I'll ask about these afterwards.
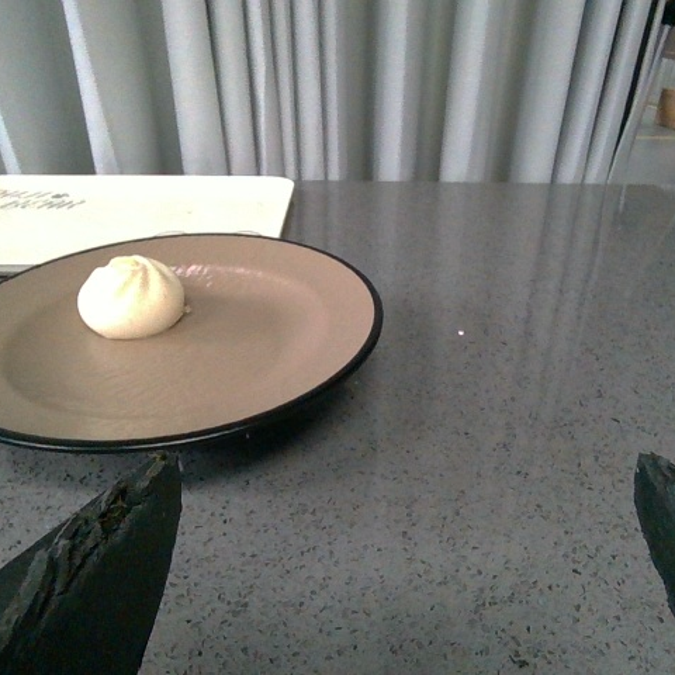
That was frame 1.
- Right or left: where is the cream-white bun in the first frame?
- left
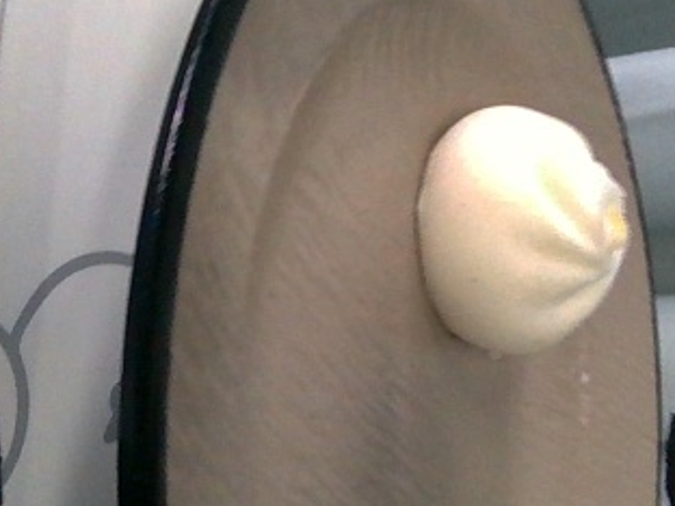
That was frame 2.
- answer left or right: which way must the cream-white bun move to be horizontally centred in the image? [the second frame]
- left
